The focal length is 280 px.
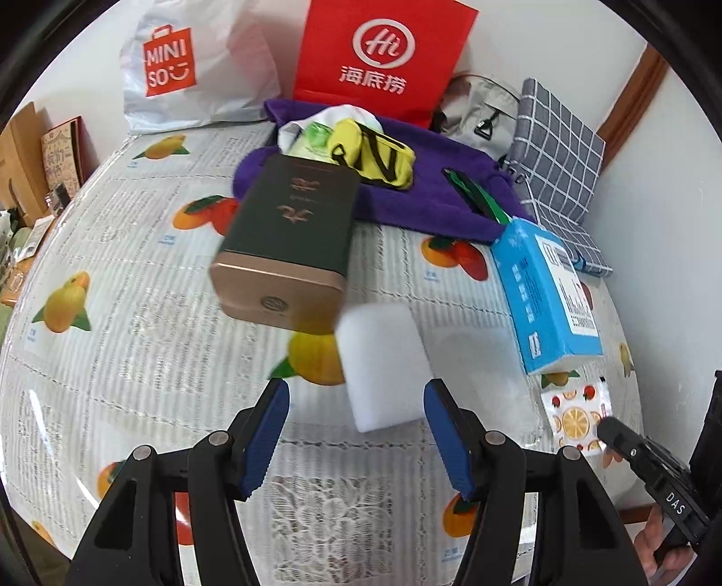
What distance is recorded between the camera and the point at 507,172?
350mm

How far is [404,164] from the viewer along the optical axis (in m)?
0.28

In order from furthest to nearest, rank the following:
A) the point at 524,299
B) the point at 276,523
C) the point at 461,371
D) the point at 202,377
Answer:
the point at 524,299 > the point at 461,371 > the point at 202,377 > the point at 276,523

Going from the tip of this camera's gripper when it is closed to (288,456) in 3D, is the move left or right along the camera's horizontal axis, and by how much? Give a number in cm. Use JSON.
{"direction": "left", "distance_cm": 4.2}

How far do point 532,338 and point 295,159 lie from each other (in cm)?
25.9

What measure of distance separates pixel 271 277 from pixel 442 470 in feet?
0.56

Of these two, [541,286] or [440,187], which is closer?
[541,286]

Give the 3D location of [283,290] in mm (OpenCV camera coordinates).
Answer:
(-41, -13, 151)

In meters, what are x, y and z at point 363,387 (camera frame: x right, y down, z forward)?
(0.004, 0.044, 0.159)

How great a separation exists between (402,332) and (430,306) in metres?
0.07

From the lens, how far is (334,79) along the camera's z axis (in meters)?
0.30

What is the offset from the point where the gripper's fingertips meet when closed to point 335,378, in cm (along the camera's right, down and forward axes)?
(-1.4, 0.9, 5.3)

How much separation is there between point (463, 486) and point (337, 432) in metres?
0.12

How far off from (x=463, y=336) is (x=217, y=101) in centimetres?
41.2

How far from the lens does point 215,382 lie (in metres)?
0.16

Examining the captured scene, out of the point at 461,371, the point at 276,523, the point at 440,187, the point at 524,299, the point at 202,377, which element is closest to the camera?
the point at 276,523

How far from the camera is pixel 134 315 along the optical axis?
163mm

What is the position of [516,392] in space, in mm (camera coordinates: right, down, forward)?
(144, 72, 213)

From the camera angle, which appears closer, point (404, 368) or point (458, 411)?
point (458, 411)

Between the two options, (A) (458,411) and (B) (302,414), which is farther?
(B) (302,414)

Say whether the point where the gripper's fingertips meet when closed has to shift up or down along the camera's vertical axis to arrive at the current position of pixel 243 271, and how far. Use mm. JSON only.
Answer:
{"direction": "up", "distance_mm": 57}

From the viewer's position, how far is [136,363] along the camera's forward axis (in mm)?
148

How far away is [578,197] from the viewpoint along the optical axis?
0.39m

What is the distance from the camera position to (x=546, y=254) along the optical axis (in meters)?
0.23

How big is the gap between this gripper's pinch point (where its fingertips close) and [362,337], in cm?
4.6

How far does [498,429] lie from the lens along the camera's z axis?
0.19m

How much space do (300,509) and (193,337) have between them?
5.31 inches
